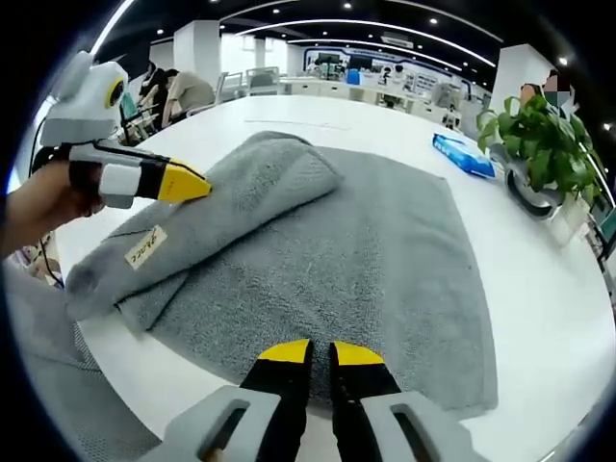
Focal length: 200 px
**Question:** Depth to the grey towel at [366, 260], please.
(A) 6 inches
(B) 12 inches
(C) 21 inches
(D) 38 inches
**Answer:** A

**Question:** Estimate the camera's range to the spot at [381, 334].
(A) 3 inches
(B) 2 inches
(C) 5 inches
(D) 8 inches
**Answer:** C

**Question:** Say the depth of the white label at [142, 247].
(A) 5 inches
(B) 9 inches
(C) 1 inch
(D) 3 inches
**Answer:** A

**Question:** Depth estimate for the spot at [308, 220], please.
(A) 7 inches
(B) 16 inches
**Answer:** A

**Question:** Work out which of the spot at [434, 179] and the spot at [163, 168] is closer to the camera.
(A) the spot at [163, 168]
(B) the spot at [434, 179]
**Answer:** A

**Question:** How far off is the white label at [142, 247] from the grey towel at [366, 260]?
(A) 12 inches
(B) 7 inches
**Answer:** B

